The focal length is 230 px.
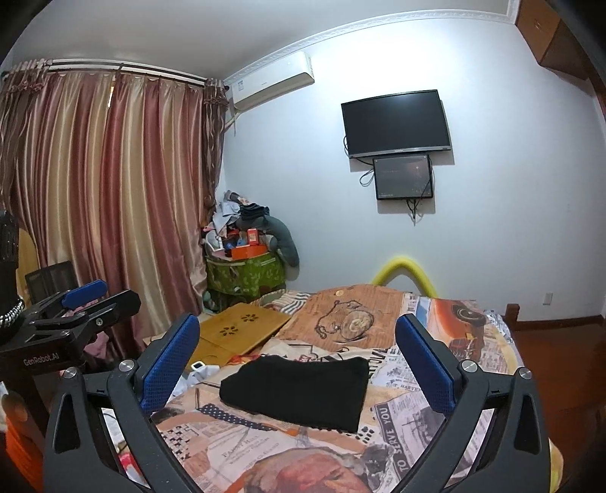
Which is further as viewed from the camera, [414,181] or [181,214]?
[181,214]

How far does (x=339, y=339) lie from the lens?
76.8cm

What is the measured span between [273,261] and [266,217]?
0.370 m

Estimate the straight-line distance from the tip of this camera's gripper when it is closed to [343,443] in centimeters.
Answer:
32.6

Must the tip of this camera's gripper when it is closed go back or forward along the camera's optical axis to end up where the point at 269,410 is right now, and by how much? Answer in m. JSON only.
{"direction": "forward", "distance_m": 0.256}

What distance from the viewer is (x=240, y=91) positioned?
184.2 centimetres

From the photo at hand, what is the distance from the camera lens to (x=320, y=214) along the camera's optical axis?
5.986ft

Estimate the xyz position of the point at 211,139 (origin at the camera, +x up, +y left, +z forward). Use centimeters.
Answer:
(112.2, 82.8, 202.6)

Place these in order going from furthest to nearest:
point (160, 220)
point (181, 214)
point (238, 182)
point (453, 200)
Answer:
1. point (238, 182)
2. point (181, 214)
3. point (160, 220)
4. point (453, 200)

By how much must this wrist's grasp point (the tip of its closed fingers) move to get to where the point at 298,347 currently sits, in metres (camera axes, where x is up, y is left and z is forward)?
(-0.278, -0.009, 0.605)

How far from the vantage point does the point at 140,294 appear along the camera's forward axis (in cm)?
141.1

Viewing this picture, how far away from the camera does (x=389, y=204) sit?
4.992 ft

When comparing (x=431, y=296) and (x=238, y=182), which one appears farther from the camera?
(x=238, y=182)

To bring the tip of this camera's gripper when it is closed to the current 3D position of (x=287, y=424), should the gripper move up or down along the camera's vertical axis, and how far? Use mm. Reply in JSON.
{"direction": "down", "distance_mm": 283}

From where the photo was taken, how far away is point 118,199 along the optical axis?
1.313 metres

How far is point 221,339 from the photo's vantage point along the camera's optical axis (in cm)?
85.5

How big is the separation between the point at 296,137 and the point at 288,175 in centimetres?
33.7

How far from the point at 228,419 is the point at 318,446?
0.668ft

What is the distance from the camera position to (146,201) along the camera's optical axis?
1.527 m

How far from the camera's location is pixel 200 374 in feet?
1.989

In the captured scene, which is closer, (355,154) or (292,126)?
(355,154)

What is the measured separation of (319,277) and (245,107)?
71.25 inches

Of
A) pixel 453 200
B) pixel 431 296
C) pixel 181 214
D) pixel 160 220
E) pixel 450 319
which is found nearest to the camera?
pixel 450 319

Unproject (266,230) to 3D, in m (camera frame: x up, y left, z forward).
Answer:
(0.182, 0.229, 1.856)

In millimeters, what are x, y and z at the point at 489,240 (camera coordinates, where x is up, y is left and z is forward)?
(84, -1292, 1168)

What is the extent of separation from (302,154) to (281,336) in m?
1.493

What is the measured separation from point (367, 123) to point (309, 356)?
1.481m
